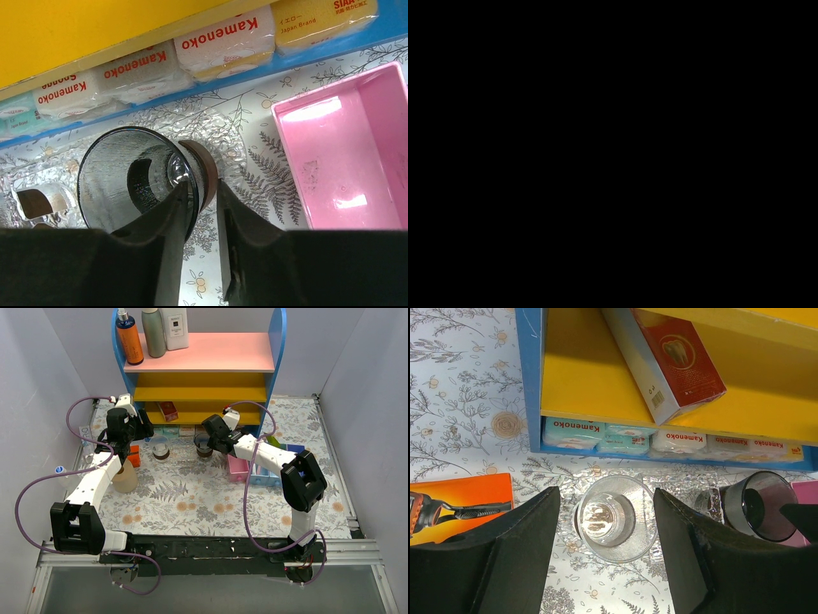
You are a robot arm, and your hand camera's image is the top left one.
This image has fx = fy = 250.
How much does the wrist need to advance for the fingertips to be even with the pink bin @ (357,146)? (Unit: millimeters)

About 59 millimeters along the axis.

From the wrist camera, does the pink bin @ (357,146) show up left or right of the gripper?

Right, as far as I can tell.

